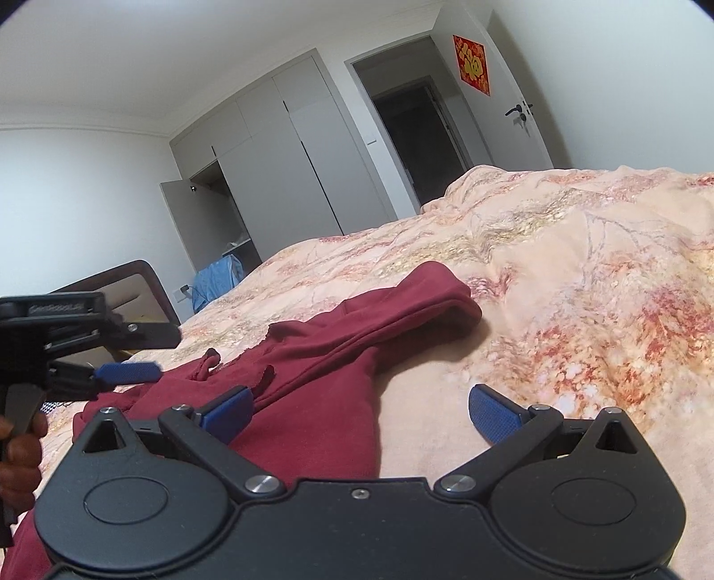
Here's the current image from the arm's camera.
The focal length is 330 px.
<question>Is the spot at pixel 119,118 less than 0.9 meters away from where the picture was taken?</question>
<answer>no</answer>
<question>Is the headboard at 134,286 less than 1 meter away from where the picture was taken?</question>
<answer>no</answer>
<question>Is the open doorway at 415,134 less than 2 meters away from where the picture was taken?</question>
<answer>no</answer>
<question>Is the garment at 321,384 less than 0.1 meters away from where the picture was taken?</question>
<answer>no</answer>
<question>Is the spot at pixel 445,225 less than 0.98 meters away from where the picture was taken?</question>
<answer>yes</answer>
